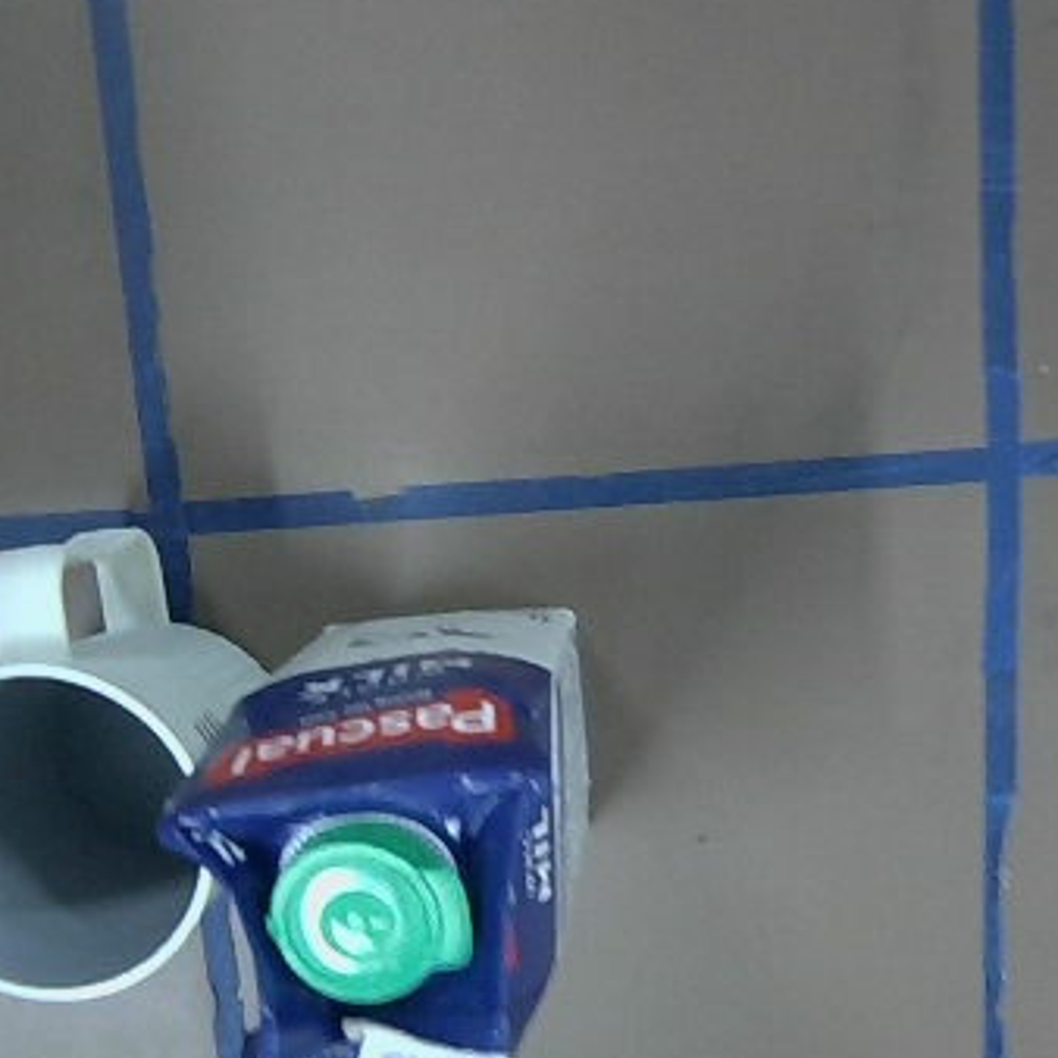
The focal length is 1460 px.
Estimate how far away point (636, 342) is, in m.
0.418
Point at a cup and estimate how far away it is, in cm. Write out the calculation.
Pixel: (29, 780)
Endpoints: (3, 990), (122, 529)
Size in pixels = √((122 − 3)² + (990 − 529)²) = 476 px
Actual size ≈ 12.5 cm
Distance from the camera = focal length × actual size / size in pixels = 1460 × 12.5 / 476 = 38.3 cm
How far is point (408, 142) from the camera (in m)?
0.405
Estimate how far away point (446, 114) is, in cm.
40.4
